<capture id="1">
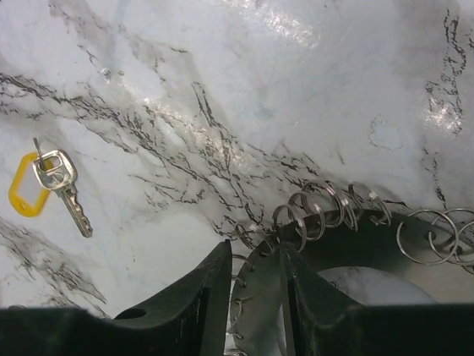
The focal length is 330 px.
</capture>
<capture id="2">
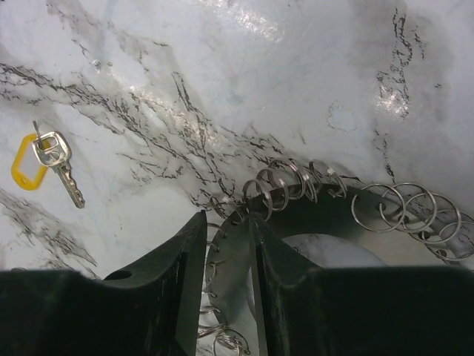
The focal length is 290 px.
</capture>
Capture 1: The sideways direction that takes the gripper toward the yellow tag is left.
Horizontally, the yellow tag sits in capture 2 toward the left.
